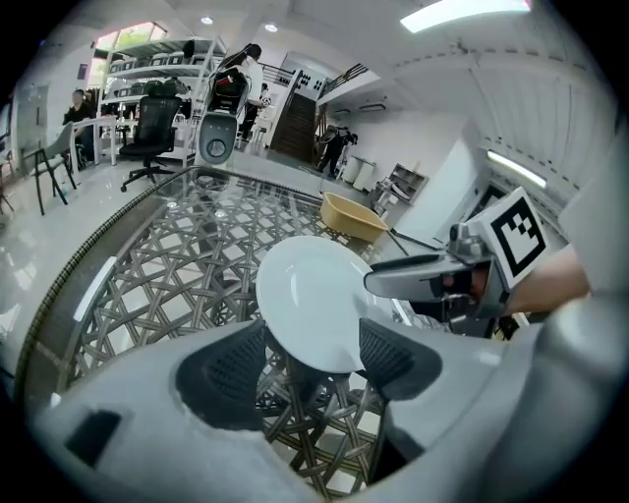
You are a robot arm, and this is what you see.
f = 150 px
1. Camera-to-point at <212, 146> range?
0.96 metres
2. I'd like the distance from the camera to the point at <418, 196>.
2.44 metres
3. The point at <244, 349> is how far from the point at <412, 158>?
3.76 metres
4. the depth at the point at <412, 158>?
2.51 metres
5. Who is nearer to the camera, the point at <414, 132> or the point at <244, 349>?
the point at <244, 349>
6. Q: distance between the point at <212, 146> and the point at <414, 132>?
3.78 metres
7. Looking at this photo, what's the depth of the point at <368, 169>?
3.32 metres
